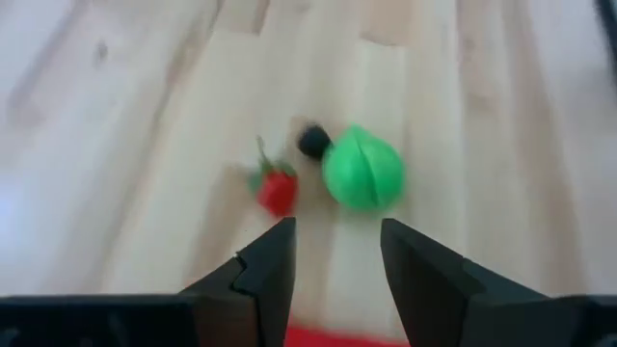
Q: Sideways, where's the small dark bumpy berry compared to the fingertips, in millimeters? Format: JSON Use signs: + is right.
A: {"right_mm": -9}
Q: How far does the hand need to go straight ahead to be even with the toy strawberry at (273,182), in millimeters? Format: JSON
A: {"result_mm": 109}
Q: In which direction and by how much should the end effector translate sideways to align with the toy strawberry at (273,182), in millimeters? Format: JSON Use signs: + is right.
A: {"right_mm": -37}
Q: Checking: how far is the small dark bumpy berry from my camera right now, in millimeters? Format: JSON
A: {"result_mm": 246}
